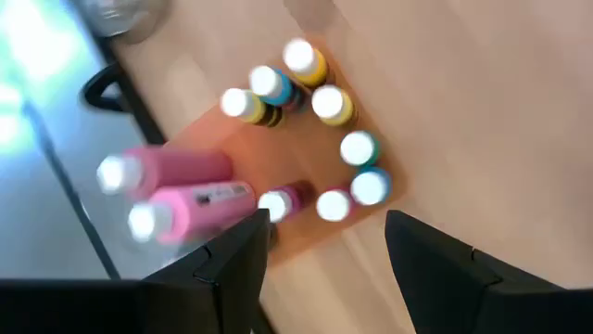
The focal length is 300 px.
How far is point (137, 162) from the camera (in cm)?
26.3
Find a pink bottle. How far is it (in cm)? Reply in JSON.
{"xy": [153, 167], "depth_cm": 27.0}
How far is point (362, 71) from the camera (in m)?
0.342
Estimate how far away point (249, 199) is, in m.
0.370
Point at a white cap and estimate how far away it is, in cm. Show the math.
Location: (120, 171)
Edges: (117, 155), (123, 191)
Span in the image = √((123 − 117)² + (191 − 155)²) = 36 px
Physical span ≈ 3.1 cm
Depth = focal length × physical span ÷ span in the image = 300 × 3.1 ÷ 36 = 25.8 cm
